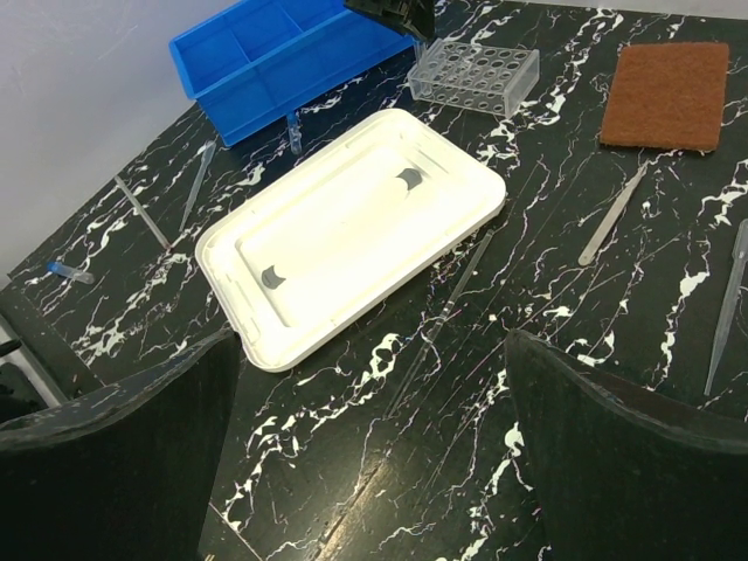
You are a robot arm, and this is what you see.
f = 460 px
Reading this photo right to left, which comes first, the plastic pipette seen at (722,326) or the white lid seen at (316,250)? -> the plastic pipette
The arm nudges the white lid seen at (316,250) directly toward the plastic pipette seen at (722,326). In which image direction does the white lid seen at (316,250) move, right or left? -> right
